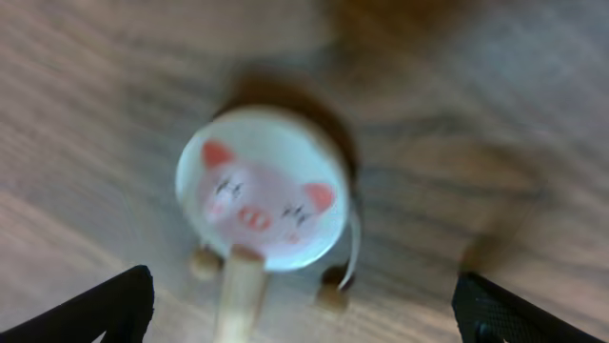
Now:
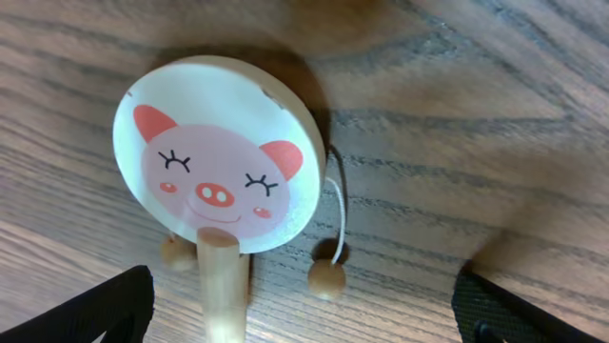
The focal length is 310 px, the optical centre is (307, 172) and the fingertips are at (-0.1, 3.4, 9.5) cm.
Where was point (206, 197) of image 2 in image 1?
[246, 219]
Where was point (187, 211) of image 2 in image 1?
[226, 228]
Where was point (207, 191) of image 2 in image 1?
[249, 214]
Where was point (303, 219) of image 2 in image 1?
[323, 247]
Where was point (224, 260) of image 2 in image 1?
[249, 275]
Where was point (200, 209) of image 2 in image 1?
[238, 228]
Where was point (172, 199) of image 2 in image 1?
[216, 217]
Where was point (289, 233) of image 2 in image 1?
[309, 258]
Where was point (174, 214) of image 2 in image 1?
[213, 230]
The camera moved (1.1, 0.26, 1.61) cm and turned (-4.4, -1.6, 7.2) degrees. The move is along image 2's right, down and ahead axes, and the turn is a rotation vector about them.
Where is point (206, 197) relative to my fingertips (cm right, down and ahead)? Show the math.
Same point in image 1: (246, 219)
Lens distortion: small
With the camera's turn undone = (246, 219) rotated by (4.4, 1.6, -7.2) degrees = (260, 201)
Disparity in x = 260 - 206 = 54 px
Pixels from centre = 260 - 307 = -47 px
Depth = (focal length × move right - pixels from centre × move ahead) / disparity = (310 × 1.1 - (-47) × 1.61) / 54 = (341 - (-75.67)) / 54 = 416.67 / 54 = 7.7 cm
Right of the camera = (x - centre x) × depth / focal length = (206 - 307) × 7.7 / 310 = -2.5 cm
Down from the camera = (y - centre y) × depth / focal length = (197 - 172) × 7.7 / 310 = 0.6 cm
Offset = (right, down, depth) - fingertips = (-2.5, 0.6, 7.7) - (-0.1, 3.4, 9.5) = (-2.4, -2.8, -1.8) cm
If I closed now, would that point be between the fingertips? no
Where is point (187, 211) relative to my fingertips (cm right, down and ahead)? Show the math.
Same point in image 1: (226, 228)
Lens distortion: small
With the camera's turn undone = (226, 228) rotated by (4.4, 1.6, -7.2) degrees = (242, 212)
Disparity in x = 242 - 187 = 55 px
Pixels from centre = 242 - 307 = -65 px
Depth = (focal length × move right - pixels from centre × move ahead) / disparity = (310 × 1.1 - (-65) × 1.61) / 55 = (341 - (-104.65)) / 55 = 445.65 / 55 = 8.1 cm
Right of the camera = (x - centre x) × depth / focal length = (187 - 307) × 8.1 / 310 = -3.1 cm
Down from the camera = (y - centre y) × depth / focal length = (211 - 172) × 8.1 / 310 = 1.0 cm
Offset = (right, down, depth) - fingertips = (-3.1, 1.0, 8.1) - (-0.1, 3.4, 9.5) = (-3.0, -2.4, -1.4) cm
If I closed now, would that point be between the fingertips? no
